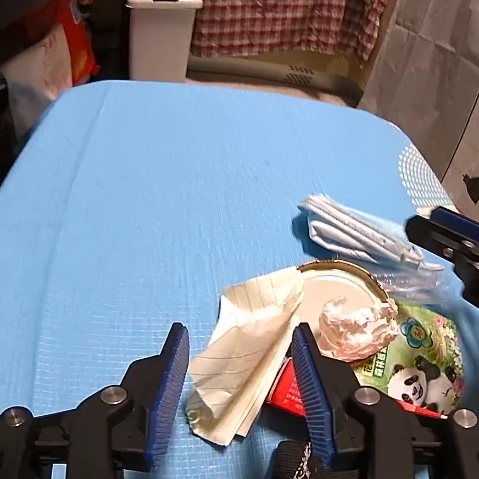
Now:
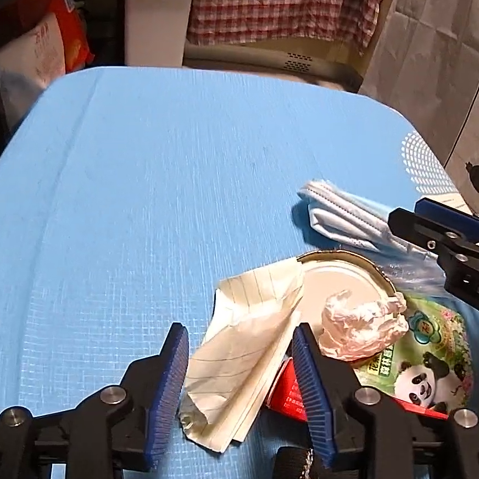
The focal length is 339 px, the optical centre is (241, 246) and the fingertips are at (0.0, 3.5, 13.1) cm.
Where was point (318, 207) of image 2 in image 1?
[316, 220]
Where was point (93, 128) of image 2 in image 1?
[102, 141]
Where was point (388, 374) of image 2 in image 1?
[382, 375]
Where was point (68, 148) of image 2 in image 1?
[79, 160]
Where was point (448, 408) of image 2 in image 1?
[440, 409]
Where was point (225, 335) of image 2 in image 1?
[230, 335]
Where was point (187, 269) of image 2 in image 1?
[193, 276]
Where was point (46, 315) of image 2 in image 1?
[60, 318]
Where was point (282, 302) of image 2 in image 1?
[283, 307]
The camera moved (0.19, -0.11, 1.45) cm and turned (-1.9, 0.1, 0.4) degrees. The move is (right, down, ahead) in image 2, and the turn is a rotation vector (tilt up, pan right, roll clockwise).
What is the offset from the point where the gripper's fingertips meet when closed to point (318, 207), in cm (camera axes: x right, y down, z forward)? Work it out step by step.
Match in image 1: (316, 220)
Lens distortion: small
Corrected for the turn = (316, 220) rotated by (1.9, -0.1, -0.4) degrees = (315, 208)
Parallax in x = 315 - 318 = -3 px, too small to triangulate
Depth by eye: about 22.8 cm
Right of the camera = (x - centre x) * depth / focal length = (318 - 241) * 22.8 / 339 = 5.2 cm
Down from the camera = (y - centre y) * depth / focal length = (207 - 246) * 22.8 / 339 = -2.6 cm
Offset = (right, down, depth) - fingertips = (5.2, -2.6, 22.8) - (0.0, 3.5, 13.1) = (5.2, -6.1, 9.7) cm
Between the fingers? no
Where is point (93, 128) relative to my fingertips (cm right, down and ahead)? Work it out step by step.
Match in image 1: (102, 141)
Lens distortion: too large to triangulate
Depth by eye: about 27.1 cm
Right of the camera: about -13.4 cm
Down from the camera: about -10.7 cm
Offset = (right, down, depth) - fingertips = (-13.4, -10.7, 27.1) - (0.0, 3.5, 13.1) = (-13.4, -14.2, 14.0) cm
Between the fingers? no
